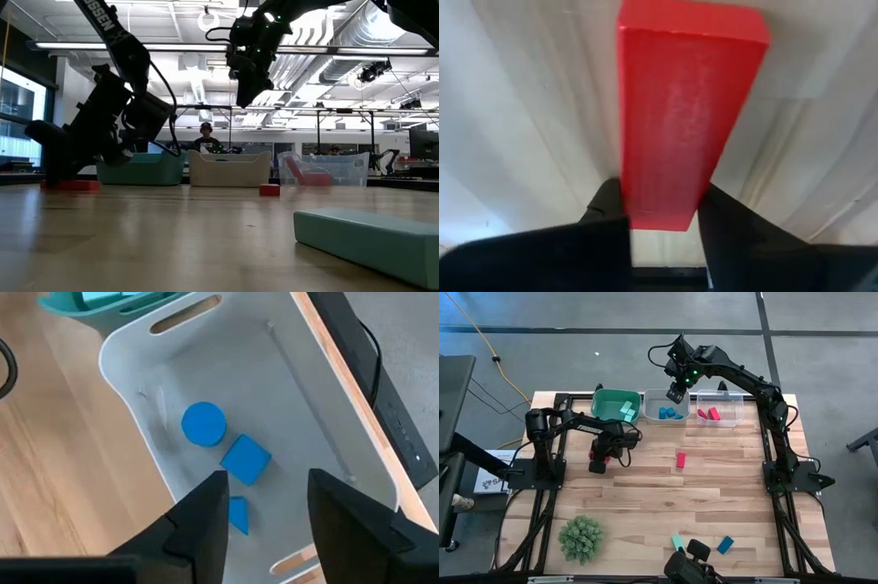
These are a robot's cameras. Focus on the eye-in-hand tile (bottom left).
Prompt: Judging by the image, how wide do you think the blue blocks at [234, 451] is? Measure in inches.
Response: 1.2 in

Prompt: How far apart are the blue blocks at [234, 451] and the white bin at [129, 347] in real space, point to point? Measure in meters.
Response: 0.111 m

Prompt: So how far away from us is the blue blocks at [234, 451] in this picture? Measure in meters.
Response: 0.276 m

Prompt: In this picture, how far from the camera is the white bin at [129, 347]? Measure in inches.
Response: 10.1 in

